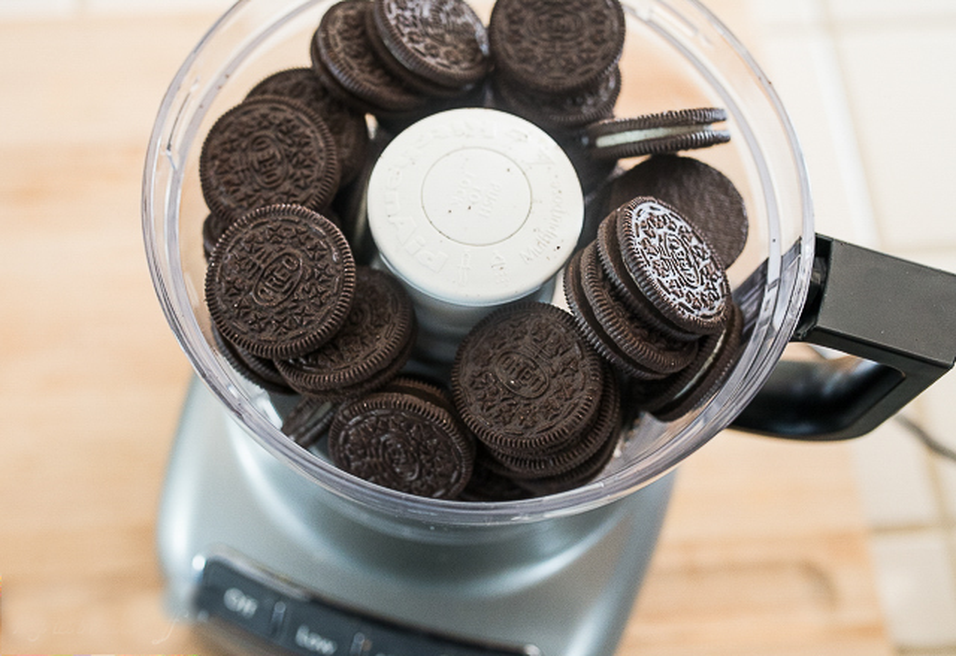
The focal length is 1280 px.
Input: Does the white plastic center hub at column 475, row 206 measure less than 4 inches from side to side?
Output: Yes
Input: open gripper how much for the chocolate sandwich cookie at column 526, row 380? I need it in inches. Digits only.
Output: 1.8
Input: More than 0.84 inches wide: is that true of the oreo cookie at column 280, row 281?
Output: Yes
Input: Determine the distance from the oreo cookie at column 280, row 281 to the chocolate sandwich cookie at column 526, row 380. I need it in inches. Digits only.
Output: 3.1
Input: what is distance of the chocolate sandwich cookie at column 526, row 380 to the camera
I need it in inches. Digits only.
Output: 15.0
